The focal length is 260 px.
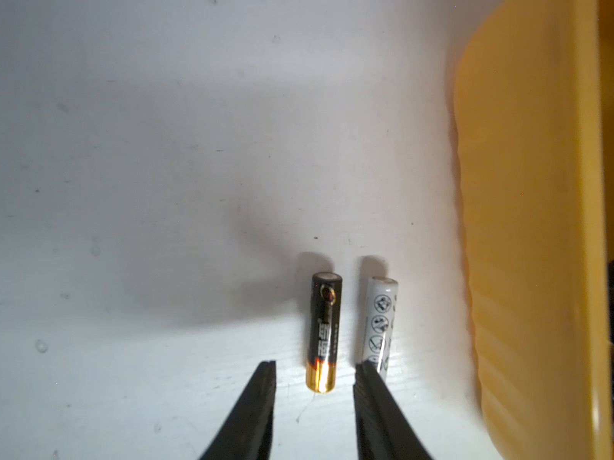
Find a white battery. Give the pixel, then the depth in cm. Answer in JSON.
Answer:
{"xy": [380, 318], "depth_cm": 11.6}

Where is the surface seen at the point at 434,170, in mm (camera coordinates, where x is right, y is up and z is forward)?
(62, 27, 122)

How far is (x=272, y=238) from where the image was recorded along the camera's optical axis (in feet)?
0.396

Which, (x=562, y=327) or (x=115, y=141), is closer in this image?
(x=562, y=327)

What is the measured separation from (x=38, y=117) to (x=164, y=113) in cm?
4.7

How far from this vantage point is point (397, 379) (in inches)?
5.30

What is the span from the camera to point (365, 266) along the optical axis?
0.126m

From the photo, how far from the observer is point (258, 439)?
0.247 feet

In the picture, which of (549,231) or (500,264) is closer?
(549,231)

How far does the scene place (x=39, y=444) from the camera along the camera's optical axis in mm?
121

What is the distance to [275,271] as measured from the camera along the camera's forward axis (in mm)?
123

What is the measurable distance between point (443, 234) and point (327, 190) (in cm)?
6.2

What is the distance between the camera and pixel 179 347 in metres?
0.122

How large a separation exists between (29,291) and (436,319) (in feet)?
0.610

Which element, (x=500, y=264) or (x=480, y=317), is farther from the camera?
(x=480, y=317)

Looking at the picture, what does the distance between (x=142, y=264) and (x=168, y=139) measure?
0.052 m

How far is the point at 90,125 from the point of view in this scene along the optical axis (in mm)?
109

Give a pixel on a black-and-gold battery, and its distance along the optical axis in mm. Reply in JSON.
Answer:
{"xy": [322, 339], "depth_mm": 115}

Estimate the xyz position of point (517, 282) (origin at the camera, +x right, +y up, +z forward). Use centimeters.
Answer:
(7.6, -1.8, 9.1)
